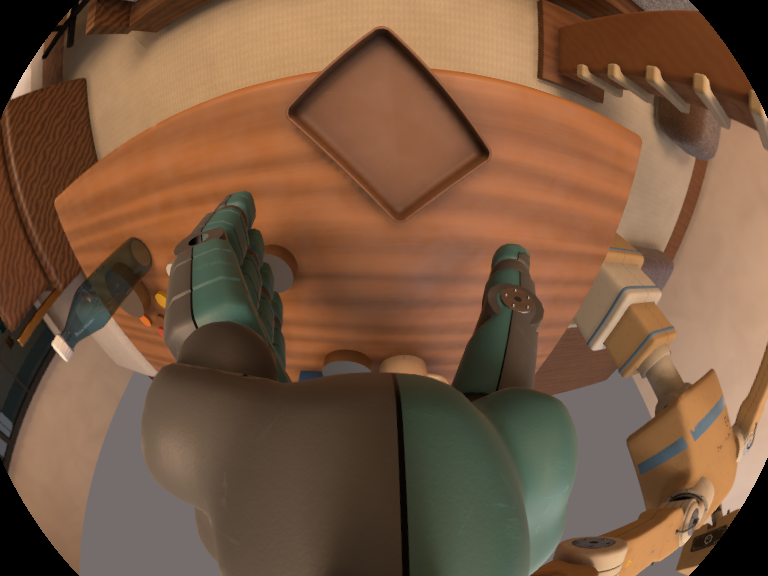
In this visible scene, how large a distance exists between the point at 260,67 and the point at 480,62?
2.597 feet

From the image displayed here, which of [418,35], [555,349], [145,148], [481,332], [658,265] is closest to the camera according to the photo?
[481,332]

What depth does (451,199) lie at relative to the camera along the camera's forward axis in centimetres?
25.4

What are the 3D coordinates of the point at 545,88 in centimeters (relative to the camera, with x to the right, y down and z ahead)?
(62.8, -77.6, 62.0)

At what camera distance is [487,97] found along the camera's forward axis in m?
0.181

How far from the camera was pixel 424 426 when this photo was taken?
0.027 meters

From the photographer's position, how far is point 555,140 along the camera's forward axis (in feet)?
0.656

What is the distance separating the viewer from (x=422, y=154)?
22.1 cm

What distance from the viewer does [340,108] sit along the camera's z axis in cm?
19.1

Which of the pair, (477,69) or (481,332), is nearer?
(481,332)

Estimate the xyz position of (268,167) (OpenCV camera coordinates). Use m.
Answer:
(-0.122, -0.127, 0.227)

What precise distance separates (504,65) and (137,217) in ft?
3.703

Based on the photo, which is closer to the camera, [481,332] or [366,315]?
[481,332]

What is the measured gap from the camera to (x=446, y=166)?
228 millimetres

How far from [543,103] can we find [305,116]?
0.795 feet

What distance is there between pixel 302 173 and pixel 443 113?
153 mm

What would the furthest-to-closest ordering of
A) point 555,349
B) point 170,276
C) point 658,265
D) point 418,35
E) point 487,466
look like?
point 555,349 > point 658,265 > point 418,35 > point 170,276 > point 487,466

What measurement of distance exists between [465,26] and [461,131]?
844mm

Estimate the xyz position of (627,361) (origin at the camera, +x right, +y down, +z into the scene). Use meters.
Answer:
(0.720, 0.217, 0.477)

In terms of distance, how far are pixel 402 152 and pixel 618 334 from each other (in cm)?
81.6

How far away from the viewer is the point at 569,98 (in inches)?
24.54

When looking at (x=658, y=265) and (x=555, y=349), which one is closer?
(x=658, y=265)

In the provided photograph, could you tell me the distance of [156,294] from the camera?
1.077ft
